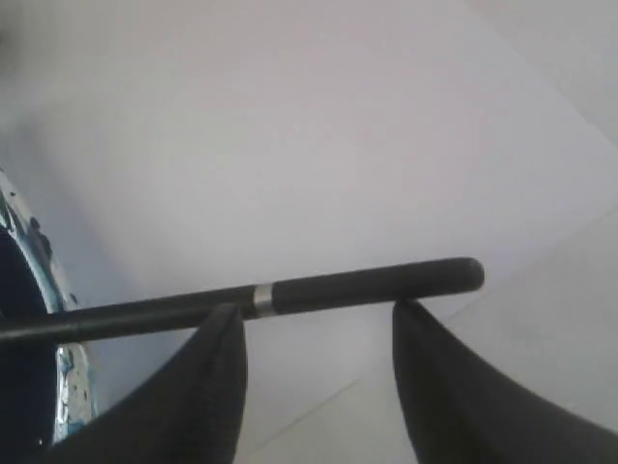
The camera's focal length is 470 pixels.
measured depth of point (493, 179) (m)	0.163
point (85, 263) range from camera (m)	0.215
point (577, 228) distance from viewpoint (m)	0.151
